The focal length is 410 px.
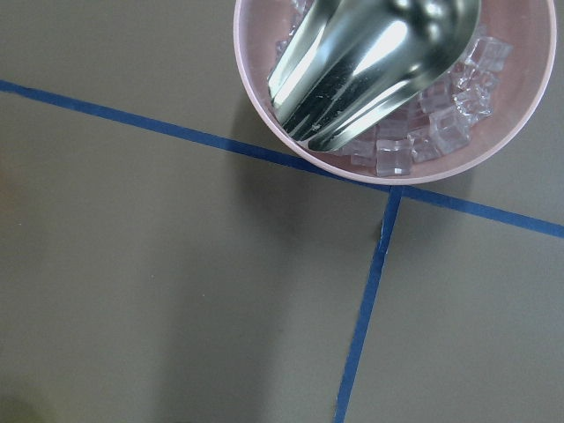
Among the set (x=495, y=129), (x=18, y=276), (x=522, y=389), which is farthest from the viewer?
(x=18, y=276)

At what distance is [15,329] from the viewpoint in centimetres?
34.5

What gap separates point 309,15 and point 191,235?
0.194 m

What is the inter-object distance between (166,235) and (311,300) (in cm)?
13.4

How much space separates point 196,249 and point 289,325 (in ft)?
0.328

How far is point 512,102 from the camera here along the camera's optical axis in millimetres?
273

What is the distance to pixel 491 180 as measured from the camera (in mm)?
340

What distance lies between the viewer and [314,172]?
345 mm

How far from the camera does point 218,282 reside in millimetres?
342

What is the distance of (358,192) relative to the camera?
13.50 inches

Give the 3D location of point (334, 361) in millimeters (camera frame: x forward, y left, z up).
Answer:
(333, -42, -124)

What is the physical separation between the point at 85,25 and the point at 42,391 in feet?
1.048

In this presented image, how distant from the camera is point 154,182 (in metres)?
0.350

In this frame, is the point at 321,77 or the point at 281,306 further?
the point at 281,306

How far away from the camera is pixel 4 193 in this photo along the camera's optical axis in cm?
35.4

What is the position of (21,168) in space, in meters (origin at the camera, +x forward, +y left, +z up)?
(0.355, 0.228, 0.036)

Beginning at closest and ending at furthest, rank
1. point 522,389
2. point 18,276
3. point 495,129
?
point 495,129 < point 522,389 < point 18,276

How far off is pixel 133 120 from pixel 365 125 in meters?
0.202

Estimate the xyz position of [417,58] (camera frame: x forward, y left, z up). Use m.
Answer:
(0.264, -0.087, 0.098)

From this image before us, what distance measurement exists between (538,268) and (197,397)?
299 mm

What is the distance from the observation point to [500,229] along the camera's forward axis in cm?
33.6

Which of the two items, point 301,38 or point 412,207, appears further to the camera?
point 412,207
